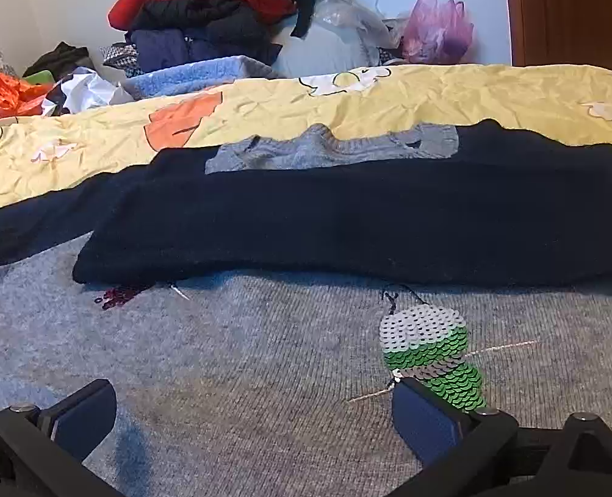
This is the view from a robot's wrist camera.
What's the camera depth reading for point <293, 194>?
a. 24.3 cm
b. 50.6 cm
a
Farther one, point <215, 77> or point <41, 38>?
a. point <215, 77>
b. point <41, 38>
b
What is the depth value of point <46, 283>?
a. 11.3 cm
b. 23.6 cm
b
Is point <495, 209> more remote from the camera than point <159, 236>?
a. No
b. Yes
a
